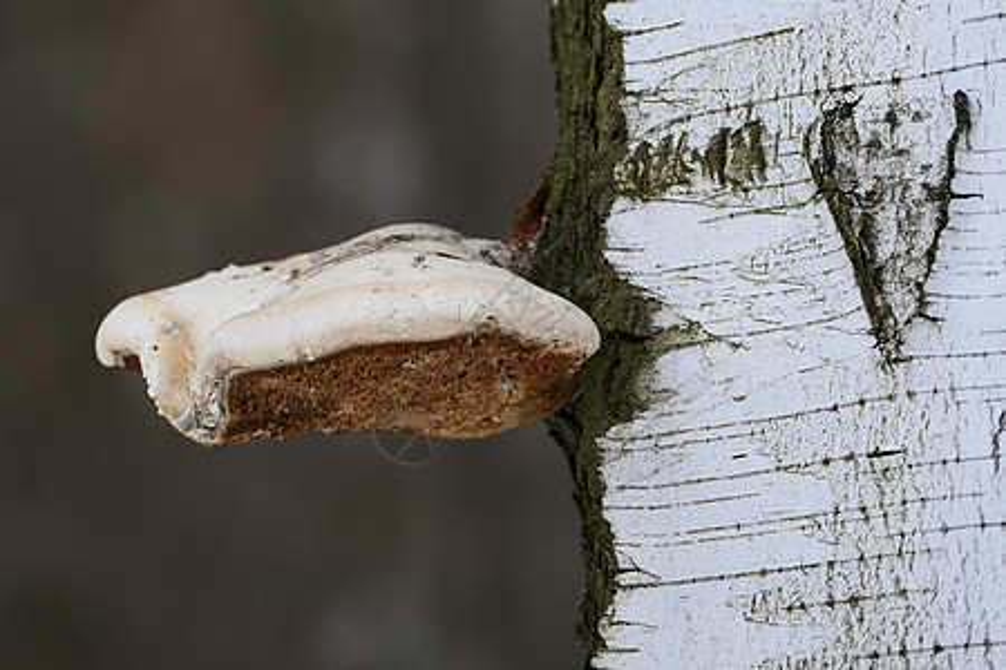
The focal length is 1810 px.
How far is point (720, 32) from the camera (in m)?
0.50
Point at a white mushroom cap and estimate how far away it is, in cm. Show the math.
Pixel: (352, 327)
Edge pixels: (97, 349), (593, 327)
Span in the image = √((593 - 97)² + (349 - 327)²) = 496 px
Actual span ≈ 13.0 cm
Depth = focal length × actual span / span in the image = 1810 × 13.0 / 496 = 47.4 cm
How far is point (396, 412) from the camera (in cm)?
49.7
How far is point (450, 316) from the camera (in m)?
0.45
